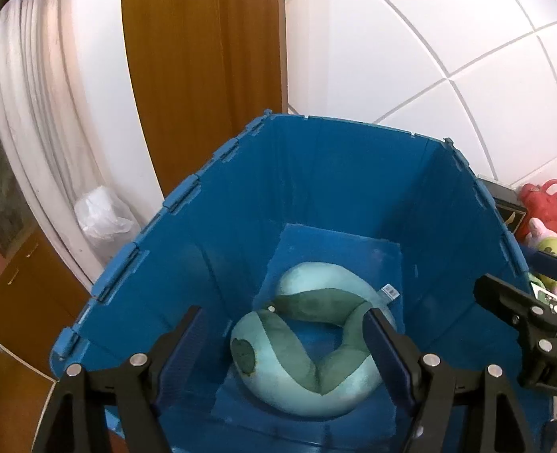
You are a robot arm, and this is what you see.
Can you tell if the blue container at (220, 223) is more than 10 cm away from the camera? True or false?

true

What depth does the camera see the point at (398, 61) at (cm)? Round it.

46 cm

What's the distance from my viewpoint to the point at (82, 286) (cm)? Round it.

96 cm

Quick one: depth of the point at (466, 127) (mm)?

503 mm

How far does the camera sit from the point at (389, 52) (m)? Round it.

0.46 m

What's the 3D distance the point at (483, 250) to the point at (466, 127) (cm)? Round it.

50 cm

